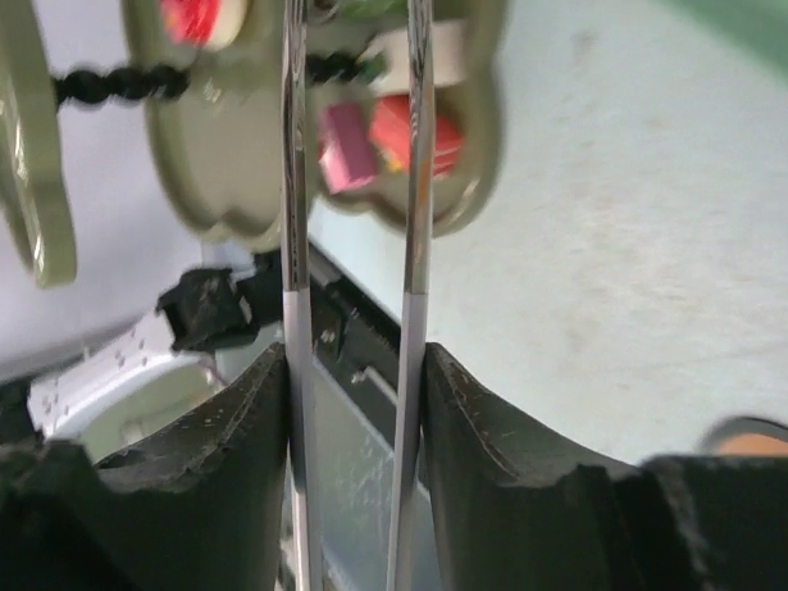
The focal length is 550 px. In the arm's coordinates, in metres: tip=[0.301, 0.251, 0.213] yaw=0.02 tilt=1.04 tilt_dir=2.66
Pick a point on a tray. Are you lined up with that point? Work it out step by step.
Tray: pixel (215, 130)
Spot straight below the gripper: (729, 209)
Gap right in the image ~ -0.260 m
Gap up in the image ~ 0.014 m
Image right, in the arm's axes = (cos(yaw), sin(yaw)) = (cos(0.02), sin(0.02)) = (1.000, 0.020)
Image up, in the arm's axes = (-sin(yaw), cos(yaw)) = (-0.020, 1.000)
Move = gap right * image right + gap up * image up = -0.260 * (1.000, 0.020) + 0.014 * (-0.020, 1.000) = (-0.260, 0.009) m
New position = tip + move = (0.301, 0.251) + (-0.260, 0.009) = (0.041, 0.260) m
Length of the move = sqrt((-0.260)**2 + 0.009**2) = 0.260 m
Lined up (within 0.02 m)? 0.260 >= 0.02, so no
